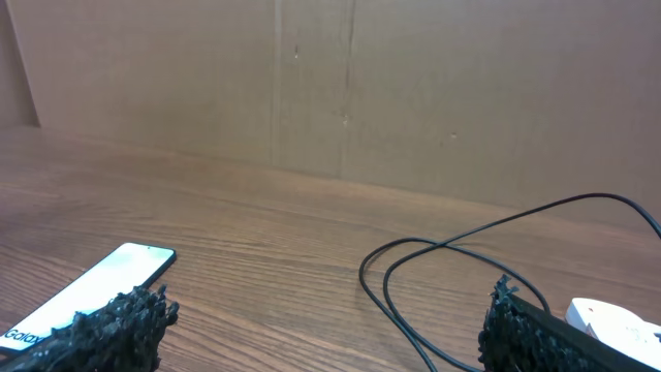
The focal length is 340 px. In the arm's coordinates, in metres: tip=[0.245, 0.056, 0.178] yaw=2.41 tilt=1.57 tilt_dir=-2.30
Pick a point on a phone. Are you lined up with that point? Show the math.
Phone: at (131, 268)
Where the gripper would land if lowered straight down: below the picture
Error right in the picture ≈ -0.213 m
Error up in the picture ≈ 0.230 m
Picture right, in the arm's axes = (cos(yaw), sin(yaw)) = (cos(2.41), sin(2.41)) = (-0.744, 0.668)
Picture up, in the arm's axes = (-sin(yaw), cos(yaw)) = (-0.668, -0.744)
Move = error right × picture right + error up × picture up = -0.213 × (-0.744, 0.668) + 0.230 × (-0.668, -0.744) = (0.005, -0.313) m
Target = tip + move = (0.245, 0.056) + (0.005, -0.313) = (0.250, -0.257) m
Distance to move = √(0.005² + (-0.313)²) = 0.313 m
Lined up (within 0.02 m)? 0.313 ≥ 0.02, so no
